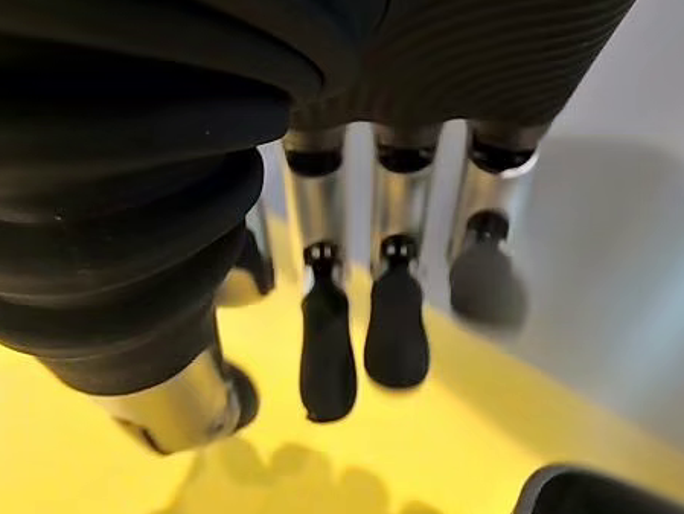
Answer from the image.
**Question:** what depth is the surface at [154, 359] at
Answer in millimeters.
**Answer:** Approximately 70 mm.

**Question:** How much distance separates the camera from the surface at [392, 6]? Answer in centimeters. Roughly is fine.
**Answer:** Approximately 7 cm.

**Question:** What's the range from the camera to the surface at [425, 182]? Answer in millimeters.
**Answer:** Approximately 149 mm.

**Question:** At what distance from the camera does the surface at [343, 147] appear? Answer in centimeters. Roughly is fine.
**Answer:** Approximately 13 cm.

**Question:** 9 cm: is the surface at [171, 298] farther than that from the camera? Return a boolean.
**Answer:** False

